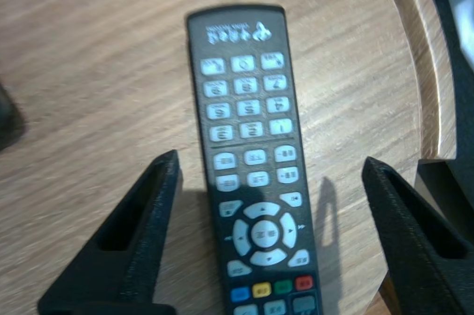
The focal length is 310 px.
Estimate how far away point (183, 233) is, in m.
0.16
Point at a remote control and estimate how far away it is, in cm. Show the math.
Pixel: (254, 284)
Edges: (207, 180), (305, 167)
Size in the image = sqrt((305 - 207)^2 + (180 - 167)^2) = 99 px
True size ≈ 4.7 cm
Distance = focal length * true size / size in the image = 310 * 4.7 / 99 = 14.7 cm
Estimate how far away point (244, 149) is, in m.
0.15
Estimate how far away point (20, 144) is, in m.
0.16
